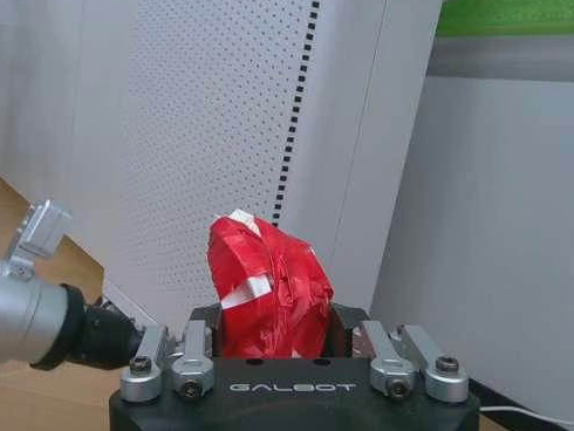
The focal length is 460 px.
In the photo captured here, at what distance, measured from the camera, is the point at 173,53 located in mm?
841

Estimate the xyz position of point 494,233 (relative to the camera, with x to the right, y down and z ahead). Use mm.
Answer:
(429, 38, 979)

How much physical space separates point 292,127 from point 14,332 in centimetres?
43.5

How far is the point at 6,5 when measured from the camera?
6.043ft

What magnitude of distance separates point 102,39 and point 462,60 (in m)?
0.88

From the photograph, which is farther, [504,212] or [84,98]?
[84,98]

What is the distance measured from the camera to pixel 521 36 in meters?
0.94

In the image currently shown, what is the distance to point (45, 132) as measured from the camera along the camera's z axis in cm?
148.4

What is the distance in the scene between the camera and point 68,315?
1.124 ft

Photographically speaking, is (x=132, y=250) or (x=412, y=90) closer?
(x=412, y=90)

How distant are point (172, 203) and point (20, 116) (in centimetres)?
124.7

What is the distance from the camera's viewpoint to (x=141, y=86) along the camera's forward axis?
931 mm

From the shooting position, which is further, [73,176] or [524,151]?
[73,176]

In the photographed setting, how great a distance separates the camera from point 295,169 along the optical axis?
64.7 cm

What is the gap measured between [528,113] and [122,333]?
879mm

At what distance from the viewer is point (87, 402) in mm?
789

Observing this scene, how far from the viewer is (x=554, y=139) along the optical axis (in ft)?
2.95

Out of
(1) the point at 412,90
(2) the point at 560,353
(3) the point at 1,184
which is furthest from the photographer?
(3) the point at 1,184

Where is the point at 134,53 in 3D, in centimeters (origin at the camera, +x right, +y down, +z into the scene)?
(-32.8, -34.8, 95.2)

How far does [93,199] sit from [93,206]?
0.063 ft

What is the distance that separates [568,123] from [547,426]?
0.58 metres

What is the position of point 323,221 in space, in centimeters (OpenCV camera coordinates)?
(5.4, 1.0, 70.3)

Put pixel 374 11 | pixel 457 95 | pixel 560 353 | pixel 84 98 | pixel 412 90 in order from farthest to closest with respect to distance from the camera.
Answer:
pixel 84 98 → pixel 457 95 → pixel 560 353 → pixel 412 90 → pixel 374 11
